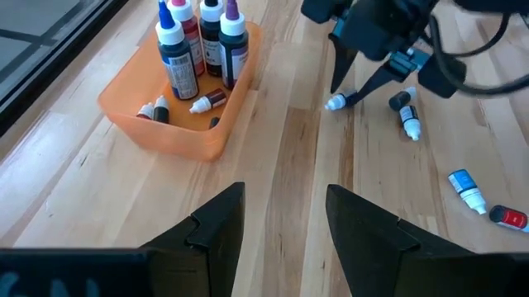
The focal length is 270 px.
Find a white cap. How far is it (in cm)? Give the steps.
Pixel: (171, 36)
Edge pixels: (157, 33), (184, 32)
Span in the image = √((184 − 157)² + (33 − 32)²) = 27 px
True span ≈ 2.7 cm
Distance = focal length × true span / span in the image = 270 × 2.7 / 27 = 27.0 cm
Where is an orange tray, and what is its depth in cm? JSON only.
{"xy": [186, 139], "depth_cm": 26.5}
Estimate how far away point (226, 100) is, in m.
0.355
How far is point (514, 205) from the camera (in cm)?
29.3
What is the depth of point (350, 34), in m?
0.242
